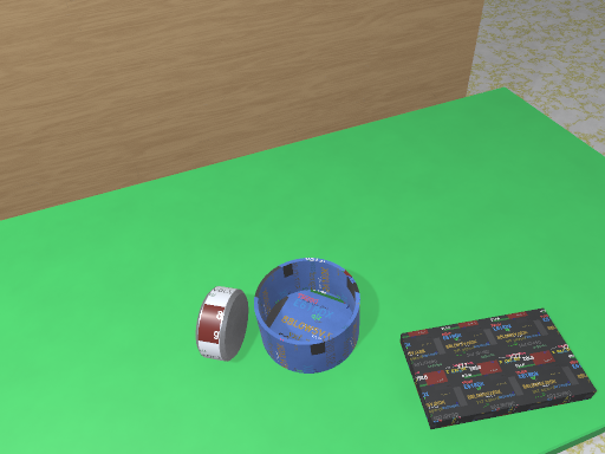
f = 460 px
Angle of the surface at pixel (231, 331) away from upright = 1 degree
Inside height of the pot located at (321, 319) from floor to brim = 60 mm
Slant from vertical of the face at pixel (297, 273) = 0 degrees
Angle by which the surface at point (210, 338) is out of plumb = 32 degrees
